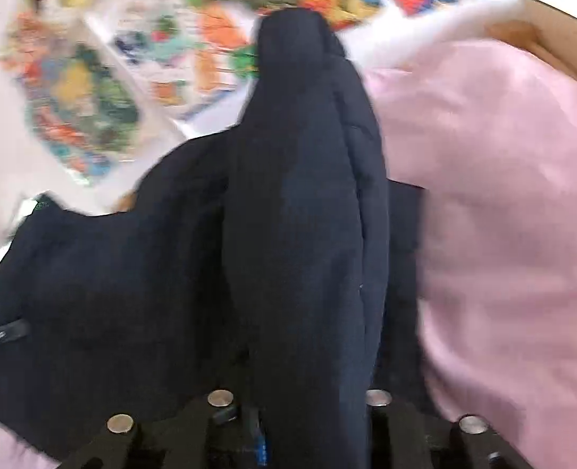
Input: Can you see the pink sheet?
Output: yes
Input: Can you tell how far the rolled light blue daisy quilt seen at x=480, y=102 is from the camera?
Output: not in this picture
